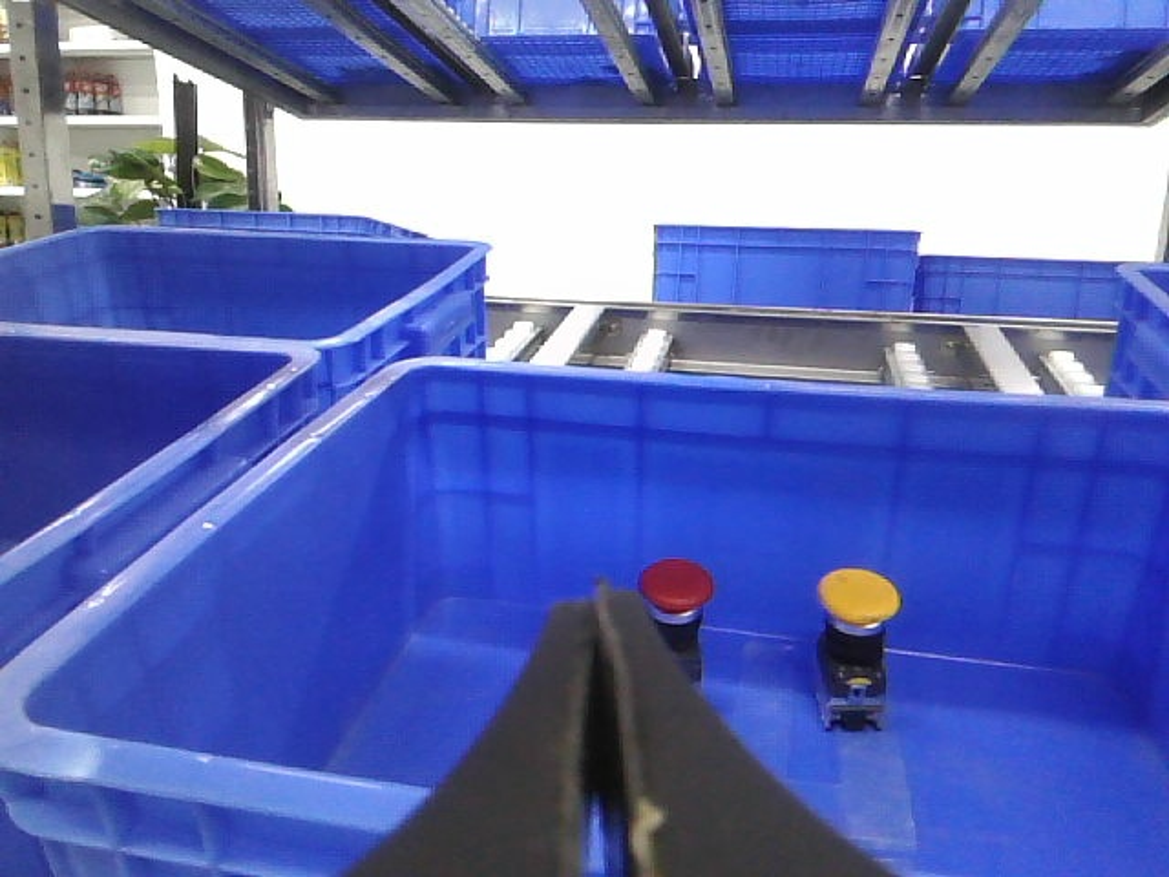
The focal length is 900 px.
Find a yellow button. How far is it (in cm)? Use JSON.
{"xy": [857, 598], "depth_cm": 44.3}
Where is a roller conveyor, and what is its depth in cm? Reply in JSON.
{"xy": [786, 348], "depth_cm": 120.2}
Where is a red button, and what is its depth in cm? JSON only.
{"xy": [676, 587], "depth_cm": 45.5}
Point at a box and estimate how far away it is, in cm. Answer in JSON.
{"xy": [183, 779], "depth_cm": 22.7}
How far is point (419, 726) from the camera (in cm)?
47.4
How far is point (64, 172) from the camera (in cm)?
136.8
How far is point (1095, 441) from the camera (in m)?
0.452
